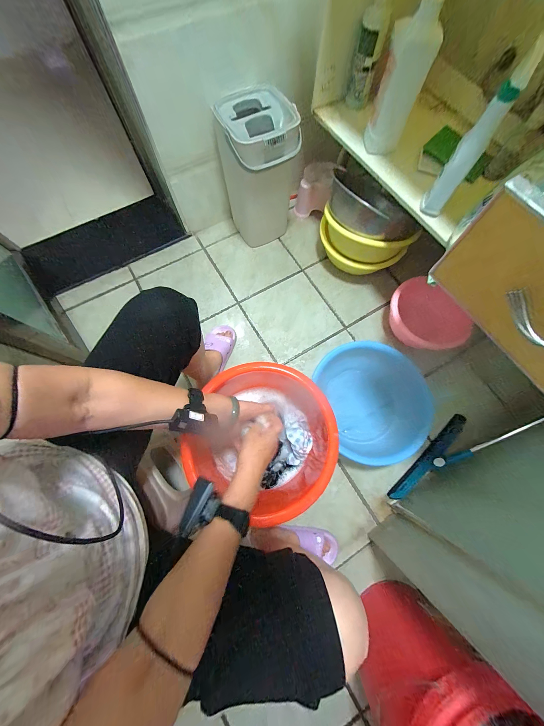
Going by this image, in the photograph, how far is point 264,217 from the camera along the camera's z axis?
2.993ft

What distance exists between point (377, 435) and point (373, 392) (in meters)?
0.142

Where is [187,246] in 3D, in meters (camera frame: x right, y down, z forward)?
(-0.342, -0.471, 0.955)

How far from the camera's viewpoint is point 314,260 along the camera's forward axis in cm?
96.3

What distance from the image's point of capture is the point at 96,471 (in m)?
0.363

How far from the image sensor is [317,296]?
2.988ft

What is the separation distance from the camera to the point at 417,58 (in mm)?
474

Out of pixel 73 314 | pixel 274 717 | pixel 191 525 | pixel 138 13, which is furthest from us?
pixel 73 314

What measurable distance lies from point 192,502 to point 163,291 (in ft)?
1.103

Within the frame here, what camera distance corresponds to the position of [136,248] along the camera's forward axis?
1.062m

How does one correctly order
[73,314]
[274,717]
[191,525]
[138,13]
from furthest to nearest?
[73,314], [274,717], [138,13], [191,525]

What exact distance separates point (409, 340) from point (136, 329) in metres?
0.807

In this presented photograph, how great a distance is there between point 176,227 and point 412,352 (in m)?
1.061

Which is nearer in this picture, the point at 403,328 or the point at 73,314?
the point at 403,328

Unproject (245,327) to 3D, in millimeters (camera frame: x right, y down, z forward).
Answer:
(-99, -133, 885)

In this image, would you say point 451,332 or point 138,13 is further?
point 451,332

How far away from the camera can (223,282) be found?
37.13 inches

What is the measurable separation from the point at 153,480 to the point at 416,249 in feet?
3.309

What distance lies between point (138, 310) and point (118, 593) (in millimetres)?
395

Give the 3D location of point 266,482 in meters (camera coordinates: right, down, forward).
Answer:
(-0.014, 0.306, 0.606)

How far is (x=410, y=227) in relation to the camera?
0.744 m

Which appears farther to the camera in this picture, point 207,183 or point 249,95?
point 207,183

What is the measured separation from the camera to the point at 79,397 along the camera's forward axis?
28.5 centimetres
